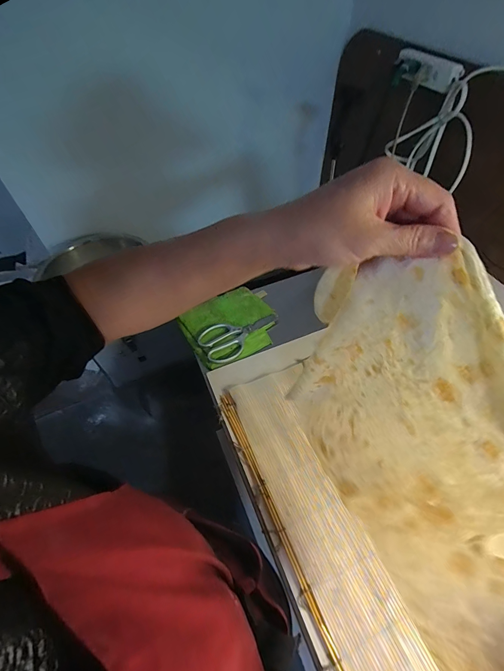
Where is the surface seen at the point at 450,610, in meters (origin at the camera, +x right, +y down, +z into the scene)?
(0.169, 0.236, 0.274)

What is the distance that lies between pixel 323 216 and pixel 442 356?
0.466 ft

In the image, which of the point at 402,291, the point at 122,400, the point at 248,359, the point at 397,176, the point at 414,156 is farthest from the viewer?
the point at 122,400

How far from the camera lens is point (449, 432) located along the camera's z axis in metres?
0.265

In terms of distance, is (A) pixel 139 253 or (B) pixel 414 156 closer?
(A) pixel 139 253

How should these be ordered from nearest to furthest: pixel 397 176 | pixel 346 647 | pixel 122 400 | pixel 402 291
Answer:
pixel 397 176, pixel 402 291, pixel 346 647, pixel 122 400

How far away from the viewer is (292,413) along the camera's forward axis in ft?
2.066

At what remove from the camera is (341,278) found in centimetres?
30.5

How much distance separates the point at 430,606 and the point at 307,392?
0.786 feet

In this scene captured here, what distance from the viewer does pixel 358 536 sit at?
0.512 m

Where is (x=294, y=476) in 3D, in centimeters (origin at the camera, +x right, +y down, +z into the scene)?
(7.7, 25.4, 58.0)

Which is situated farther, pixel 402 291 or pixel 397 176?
pixel 402 291

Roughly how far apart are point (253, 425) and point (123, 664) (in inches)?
18.98

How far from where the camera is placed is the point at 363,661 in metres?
0.436

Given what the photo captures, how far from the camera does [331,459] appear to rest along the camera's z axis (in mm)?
448

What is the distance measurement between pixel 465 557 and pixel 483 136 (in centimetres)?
91.1

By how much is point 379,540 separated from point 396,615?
20.7cm

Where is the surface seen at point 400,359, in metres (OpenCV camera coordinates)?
(0.129, 0.021, 0.282)

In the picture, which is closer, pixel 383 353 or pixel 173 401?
pixel 383 353

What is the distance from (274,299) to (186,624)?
1056 millimetres

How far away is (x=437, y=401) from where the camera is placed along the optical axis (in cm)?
26.6

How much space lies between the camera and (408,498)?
34.1cm

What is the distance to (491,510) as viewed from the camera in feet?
0.842
